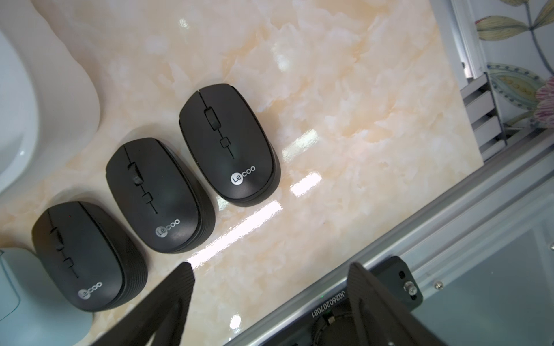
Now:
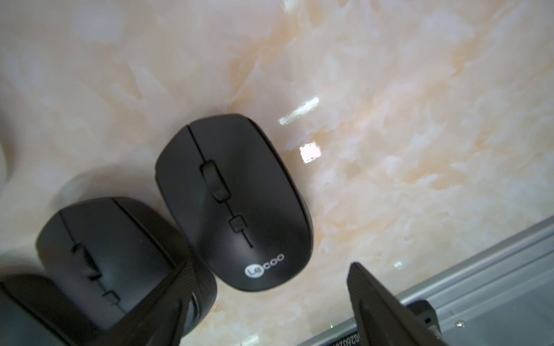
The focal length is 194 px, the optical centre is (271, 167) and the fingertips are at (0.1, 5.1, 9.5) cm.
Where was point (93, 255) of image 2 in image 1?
[139, 169]
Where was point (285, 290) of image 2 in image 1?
[269, 232]
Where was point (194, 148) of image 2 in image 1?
[201, 102]
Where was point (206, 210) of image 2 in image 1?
[207, 138]
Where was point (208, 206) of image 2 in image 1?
[208, 134]
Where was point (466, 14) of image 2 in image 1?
[351, 29]
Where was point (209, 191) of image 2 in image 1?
[209, 123]
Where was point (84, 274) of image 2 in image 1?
[133, 181]
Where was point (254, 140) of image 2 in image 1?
[234, 96]
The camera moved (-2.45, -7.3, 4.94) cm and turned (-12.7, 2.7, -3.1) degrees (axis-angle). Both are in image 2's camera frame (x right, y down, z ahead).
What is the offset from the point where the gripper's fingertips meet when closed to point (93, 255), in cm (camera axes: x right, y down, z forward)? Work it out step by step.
In image 1: (139, 169)
Lens distortion: small
With the camera's turn undone = (139, 169) rotated by (12.7, -2.7, 3.1) degrees = (123, 117)
Parallax in y = 117 - 255 = -138 px
Pixels from centre = 117 - 167 = -50 px
Depth = (focal length × move down - pixels from centre × move ahead) / parallax = (194 × (-7.3) - (-50) × 4.94) / (-138) = (-1416.2 - (-247)) / (-138) = -1169.2 / (-138) = 8.5 cm
Right of the camera ≈ -7.8 cm
Down from the camera ≈ 3.6 cm
Offset = (right, down, depth) - fingertips = (-7.8, 3.6, 8.5) - (0.1, 5.1, 9.5) = (-7.9, -1.5, -1.0) cm
Between the fingers? no
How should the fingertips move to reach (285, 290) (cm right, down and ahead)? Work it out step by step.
In image 1: (269, 232)
Lens distortion: small
With the camera's turn undone = (269, 232) rotated by (12.7, -2.7, 3.1) degrees = (258, 186)
Parallax in y = 186 - 290 = -104 px
Pixels from centre = 186 - 167 = 19 px
Depth = (focal length × move down - pixels from centre × move ahead) / parallax = (194 × (-7.3) - 19 × 4.94) / (-104) = (-1416.2 - 93.86) / (-104) = -1510.06 / (-104) = 14.5 cm
Right of the camera ≈ 1.0 cm
Down from the camera ≈ 8.6 cm
Offset = (right, down, depth) - fingertips = (1.0, 8.6, 14.5) - (0.1, 5.1, 9.5) = (0.9, 3.5, 5.0) cm
Between the fingers? no
